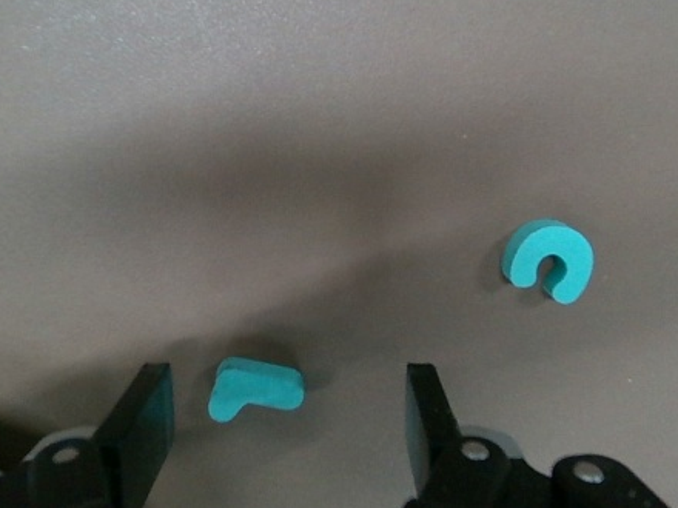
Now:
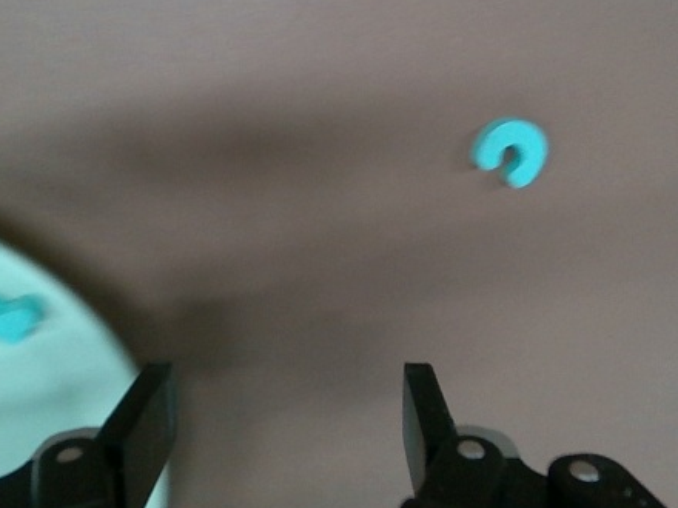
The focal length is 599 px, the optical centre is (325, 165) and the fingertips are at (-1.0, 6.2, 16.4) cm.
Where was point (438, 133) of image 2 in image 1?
[463, 241]
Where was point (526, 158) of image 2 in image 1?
[569, 271]
